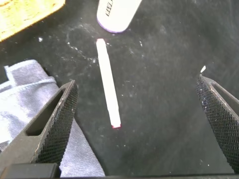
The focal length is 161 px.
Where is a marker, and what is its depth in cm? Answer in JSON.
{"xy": [108, 84], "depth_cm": 26.4}
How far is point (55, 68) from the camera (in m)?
0.254
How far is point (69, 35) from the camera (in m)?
0.276
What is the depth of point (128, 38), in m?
0.309
